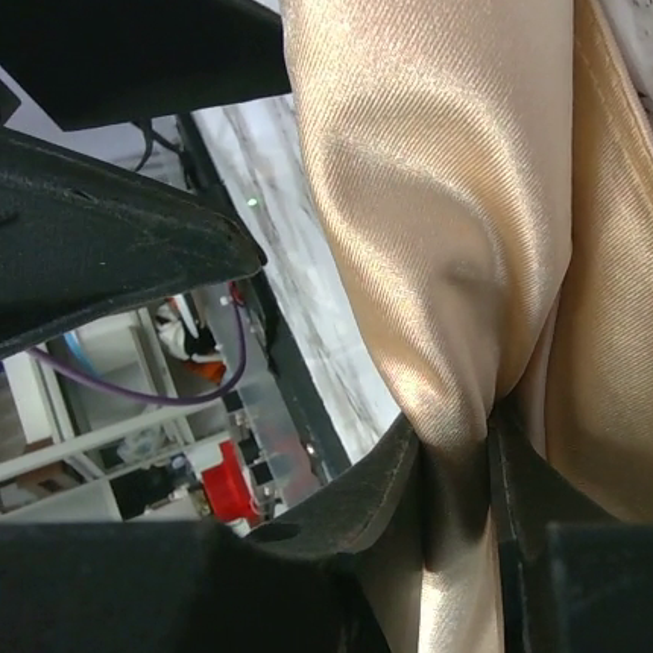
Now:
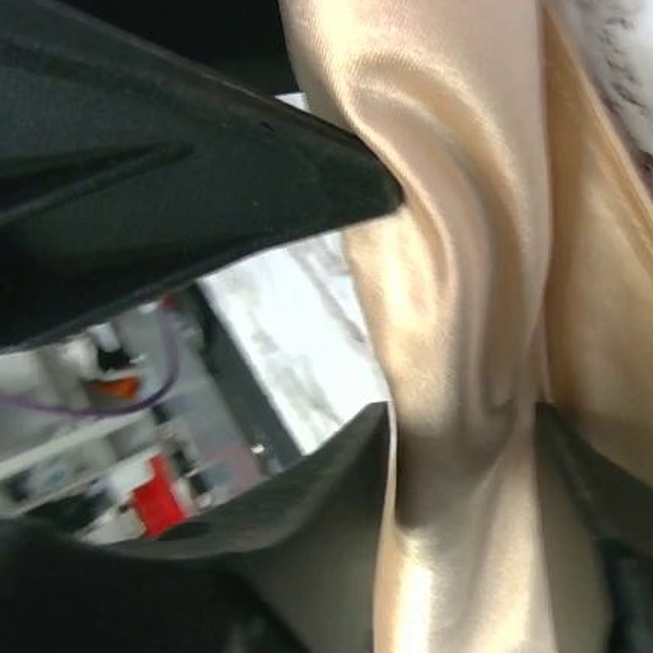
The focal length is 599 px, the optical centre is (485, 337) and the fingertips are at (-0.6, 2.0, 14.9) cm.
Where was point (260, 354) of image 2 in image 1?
[313, 357]
